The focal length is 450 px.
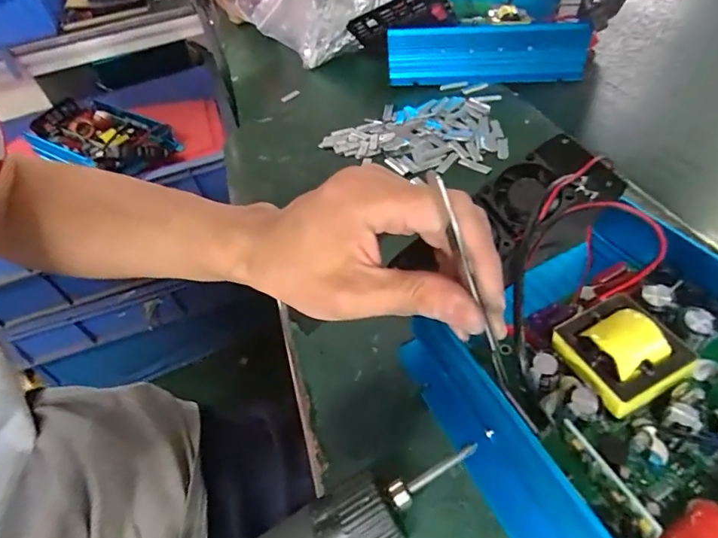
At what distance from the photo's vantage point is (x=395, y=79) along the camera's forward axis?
0.498 m

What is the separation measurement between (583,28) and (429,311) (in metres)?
0.397

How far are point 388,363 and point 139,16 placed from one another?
0.977m

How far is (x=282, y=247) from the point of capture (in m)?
0.220

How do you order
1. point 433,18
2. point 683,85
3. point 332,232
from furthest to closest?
point 683,85 → point 433,18 → point 332,232

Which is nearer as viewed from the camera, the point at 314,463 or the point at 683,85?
the point at 314,463

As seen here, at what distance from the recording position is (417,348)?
0.274 metres

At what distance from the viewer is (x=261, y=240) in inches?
8.98

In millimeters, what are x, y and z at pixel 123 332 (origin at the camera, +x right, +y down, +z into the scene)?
(-496, 129, 1015)

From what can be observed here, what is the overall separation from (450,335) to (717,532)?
0.377ft

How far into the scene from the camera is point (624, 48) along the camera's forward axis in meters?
0.507

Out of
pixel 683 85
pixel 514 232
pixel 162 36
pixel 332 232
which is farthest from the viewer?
pixel 162 36

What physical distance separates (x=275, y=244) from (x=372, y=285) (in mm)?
53

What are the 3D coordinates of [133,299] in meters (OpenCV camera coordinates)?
(-0.441, 0.056, 0.937)

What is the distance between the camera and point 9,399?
10.40 inches

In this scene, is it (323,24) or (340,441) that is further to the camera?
(323,24)

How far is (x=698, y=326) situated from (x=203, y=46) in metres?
1.026

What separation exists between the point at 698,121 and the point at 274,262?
0.876 meters

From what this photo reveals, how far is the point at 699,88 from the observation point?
2.334ft

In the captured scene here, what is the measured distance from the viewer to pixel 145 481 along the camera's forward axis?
35.2cm

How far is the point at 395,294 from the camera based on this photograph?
20.2 cm

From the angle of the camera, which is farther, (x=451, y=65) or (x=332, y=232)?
(x=451, y=65)

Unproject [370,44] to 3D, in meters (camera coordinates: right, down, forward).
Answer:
(0.015, -0.278, 0.537)
